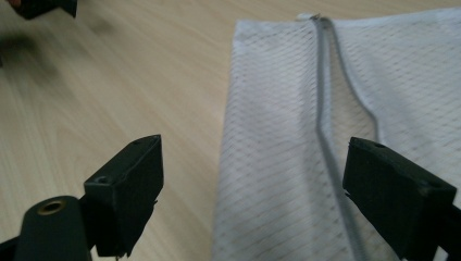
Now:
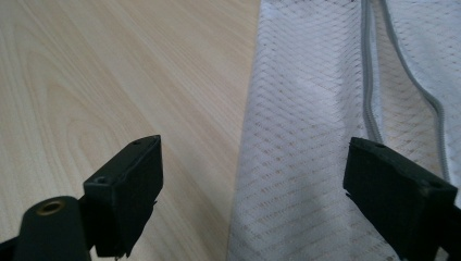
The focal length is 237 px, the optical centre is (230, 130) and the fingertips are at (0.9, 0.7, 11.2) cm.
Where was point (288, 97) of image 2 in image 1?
[258, 120]
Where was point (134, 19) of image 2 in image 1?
[127, 66]
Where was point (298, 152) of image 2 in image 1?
[266, 168]
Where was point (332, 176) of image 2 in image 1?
[296, 185]
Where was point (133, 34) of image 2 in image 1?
[126, 79]
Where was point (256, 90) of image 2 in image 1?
[229, 118]
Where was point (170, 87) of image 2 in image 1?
[158, 122]
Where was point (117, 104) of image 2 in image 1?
[115, 141]
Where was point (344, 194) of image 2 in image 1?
[307, 199]
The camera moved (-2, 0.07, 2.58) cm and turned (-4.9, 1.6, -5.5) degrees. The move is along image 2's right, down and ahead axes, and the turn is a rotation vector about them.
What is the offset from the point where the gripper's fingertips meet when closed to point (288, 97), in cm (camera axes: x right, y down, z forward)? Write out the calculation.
In image 1: (258, 120)
Lens distortion: small
With the camera's turn undone = (258, 120) rotated by (4.9, -1.6, 5.5) degrees = (253, 102)
Parallax in x = 253 - 288 = -35 px
Pixels from centre = 253 - 230 = 23 px
Depth = (focal length · move right - pixels from centre · move ahead) / parallax = (237 · (-2) - 23 · 2.58) / (-35) = (-474 - 59.34) / (-35) = -533.34 / (-35) = 15.2 cm
Right of the camera = (x - centre x) · depth / focal length = (288 - 230) · 15.2 / 237 = 3.7 cm
Down from the camera = (y - centre y) · depth / focal length = (97 - 130) · 15.2 / 237 = -2.1 cm
From the fingertips = (right, down, depth) - fingertips = (3.7, -2.1, 15.2) - (0.9, 0.7, 11.2) = (2.8, -2.8, 4.0) cm
Would closing now pinch that exact spot? no
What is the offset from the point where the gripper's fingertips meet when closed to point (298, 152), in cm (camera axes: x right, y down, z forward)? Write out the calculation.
In image 1: (266, 168)
Lens distortion: small
With the camera's turn undone = (266, 168) rotated by (4.9, -1.6, 5.5) degrees = (256, 150)
Parallax in x = 256 - 298 = -42 px
Pixels from centre = 256 - 230 = 26 px
Depth = (focal length · move right - pixels from centre · move ahead) / parallax = (237 · (-2) - 26 · 2.58) / (-42) = (-474 - 67.08) / (-42) = -541.08 / (-42) = 12.9 cm
Right of the camera = (x - centre x) · depth / focal length = (298 - 230) · 12.9 / 237 = 3.7 cm
Down from the camera = (y - centre y) · depth / focal length = (152 - 130) · 12.9 / 237 = 1.2 cm
From the fingertips = (right, down, depth) - fingertips = (3.7, 1.2, 12.9) - (0.9, 0.7, 11.2) = (2.8, 0.5, 1.7) cm
Would closing now pinch that exact spot? maybe
